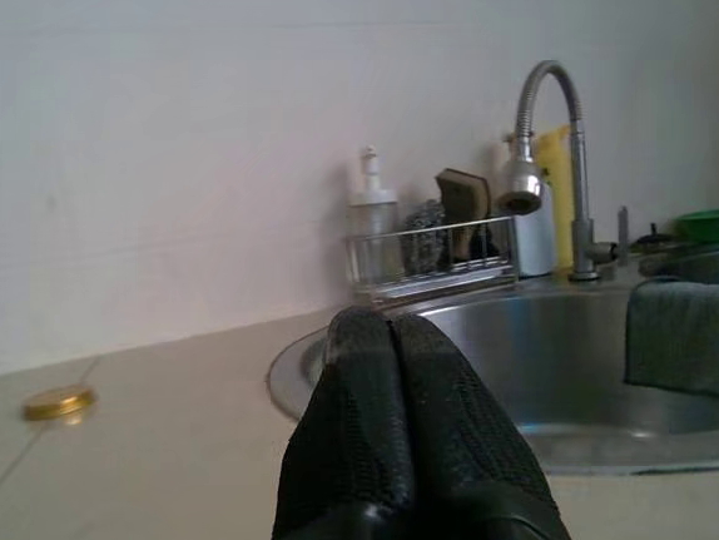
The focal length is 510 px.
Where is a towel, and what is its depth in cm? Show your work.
Pixel: (689, 330)
Opposite edges: (684, 391), (698, 283)
Span in pixels = √((698 − 684)² + (391 − 283)²) = 109 px
Real span ≈ 10.7 cm
Depth = focal length × real span / span in pixels = 510 × 10.7 / 109 = 50.1 cm
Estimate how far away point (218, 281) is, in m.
0.601
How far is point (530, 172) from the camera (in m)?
0.431
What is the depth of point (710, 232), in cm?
77.0
